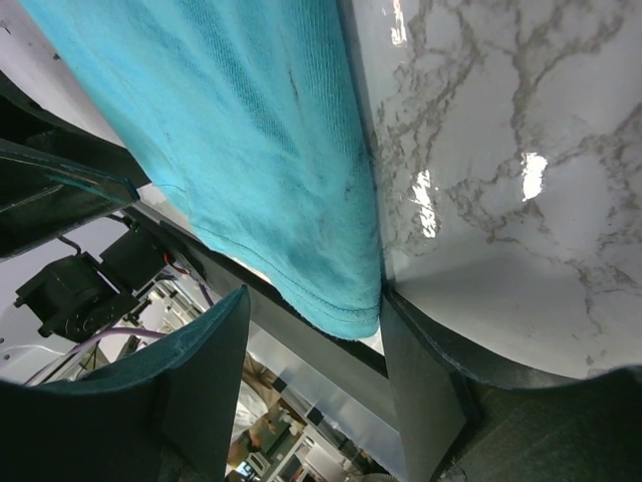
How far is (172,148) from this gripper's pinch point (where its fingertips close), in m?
0.093

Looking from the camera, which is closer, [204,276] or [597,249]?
[597,249]

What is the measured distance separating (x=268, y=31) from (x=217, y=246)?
138 millimetres

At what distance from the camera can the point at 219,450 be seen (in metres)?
0.101

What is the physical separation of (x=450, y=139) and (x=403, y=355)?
60 millimetres

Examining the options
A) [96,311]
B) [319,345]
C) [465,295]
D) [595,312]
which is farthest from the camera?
[96,311]

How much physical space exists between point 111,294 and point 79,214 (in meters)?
0.258

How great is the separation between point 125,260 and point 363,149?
424 millimetres

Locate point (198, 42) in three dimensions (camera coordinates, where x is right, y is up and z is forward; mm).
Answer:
(-31, 51, 100)

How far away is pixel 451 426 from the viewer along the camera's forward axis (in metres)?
0.069

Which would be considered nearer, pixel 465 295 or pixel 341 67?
pixel 341 67

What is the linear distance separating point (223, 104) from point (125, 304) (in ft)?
1.302

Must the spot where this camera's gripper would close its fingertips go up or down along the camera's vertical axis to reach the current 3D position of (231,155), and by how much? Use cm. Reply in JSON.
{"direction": "up", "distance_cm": 5.1}

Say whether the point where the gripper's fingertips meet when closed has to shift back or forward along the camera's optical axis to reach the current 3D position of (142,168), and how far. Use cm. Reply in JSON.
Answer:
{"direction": "forward", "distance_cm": 8.1}

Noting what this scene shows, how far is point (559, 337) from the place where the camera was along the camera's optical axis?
97 mm

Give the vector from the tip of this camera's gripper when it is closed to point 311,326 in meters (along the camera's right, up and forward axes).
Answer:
(-0.004, -0.040, 0.132)

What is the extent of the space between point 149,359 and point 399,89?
7.5 cm

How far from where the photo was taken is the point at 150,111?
0.160m

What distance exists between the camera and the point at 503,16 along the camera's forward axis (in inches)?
2.13

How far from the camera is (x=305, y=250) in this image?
14.1cm

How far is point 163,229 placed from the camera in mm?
431

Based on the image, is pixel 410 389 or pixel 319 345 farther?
pixel 319 345

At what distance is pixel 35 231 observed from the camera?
0.206 metres

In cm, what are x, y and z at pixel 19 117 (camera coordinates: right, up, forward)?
(-17.2, 7.1, 22.2)

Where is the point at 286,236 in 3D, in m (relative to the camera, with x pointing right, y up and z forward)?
(-0.012, 0.002, 0.148)

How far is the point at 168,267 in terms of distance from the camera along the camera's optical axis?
49.0 cm

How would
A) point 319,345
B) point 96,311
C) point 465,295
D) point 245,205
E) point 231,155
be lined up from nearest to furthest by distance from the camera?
point 465,295 → point 231,155 → point 245,205 → point 319,345 → point 96,311
